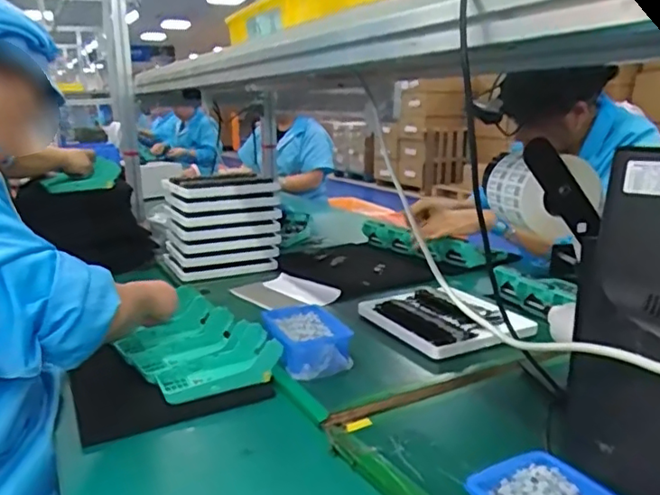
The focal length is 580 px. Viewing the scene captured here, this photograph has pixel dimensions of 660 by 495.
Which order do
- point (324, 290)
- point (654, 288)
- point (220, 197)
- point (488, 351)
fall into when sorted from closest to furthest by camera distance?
point (654, 288), point (488, 351), point (324, 290), point (220, 197)

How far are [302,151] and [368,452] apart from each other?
7.357ft

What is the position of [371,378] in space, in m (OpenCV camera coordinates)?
(0.058, 0.186, 0.829)

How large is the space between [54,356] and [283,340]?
0.306 meters

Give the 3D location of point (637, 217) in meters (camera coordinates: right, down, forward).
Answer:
(0.246, -0.024, 0.481)

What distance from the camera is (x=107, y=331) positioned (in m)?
0.703

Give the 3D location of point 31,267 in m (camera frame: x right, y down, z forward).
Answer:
(-0.333, 0.023, 0.629)

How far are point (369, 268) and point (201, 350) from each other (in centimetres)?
49.6

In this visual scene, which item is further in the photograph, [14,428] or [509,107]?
[509,107]

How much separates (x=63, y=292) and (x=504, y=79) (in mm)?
1081

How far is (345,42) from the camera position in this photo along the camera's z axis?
2.034ft

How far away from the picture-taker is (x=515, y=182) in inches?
26.05

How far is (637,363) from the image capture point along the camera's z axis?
463 millimetres

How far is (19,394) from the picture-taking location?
678 mm

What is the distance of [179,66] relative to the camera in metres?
1.219

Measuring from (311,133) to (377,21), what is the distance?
88.15 inches

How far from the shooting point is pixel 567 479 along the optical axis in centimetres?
52.6

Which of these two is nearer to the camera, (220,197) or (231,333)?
(231,333)

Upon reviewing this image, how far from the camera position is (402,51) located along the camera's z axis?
571mm

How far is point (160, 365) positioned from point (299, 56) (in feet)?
1.602

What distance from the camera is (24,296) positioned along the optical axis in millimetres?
617

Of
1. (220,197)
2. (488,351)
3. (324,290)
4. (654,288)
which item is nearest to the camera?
(654,288)

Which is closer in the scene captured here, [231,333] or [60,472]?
[60,472]
